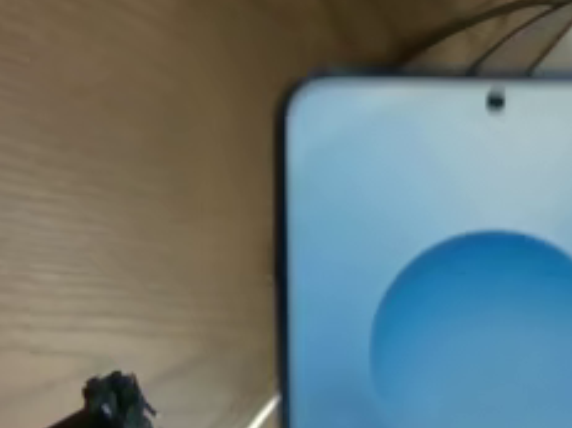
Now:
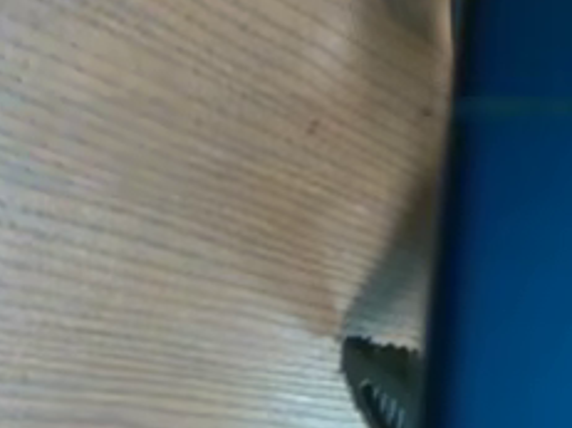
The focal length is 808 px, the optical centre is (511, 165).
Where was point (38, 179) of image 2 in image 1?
out of view
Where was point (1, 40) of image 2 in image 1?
out of view
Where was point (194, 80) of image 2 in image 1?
out of view
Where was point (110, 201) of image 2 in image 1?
out of view
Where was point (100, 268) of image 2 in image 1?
out of view
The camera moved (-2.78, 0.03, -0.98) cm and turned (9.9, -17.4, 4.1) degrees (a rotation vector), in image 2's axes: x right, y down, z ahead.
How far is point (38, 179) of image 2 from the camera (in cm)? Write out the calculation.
Match in image 1: out of view, so can't triangulate
Estimated depth ≈ 17.3 cm
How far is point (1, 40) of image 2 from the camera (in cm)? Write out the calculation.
Match in image 1: out of view, so can't triangulate
Estimated depth ≈ 15.3 cm
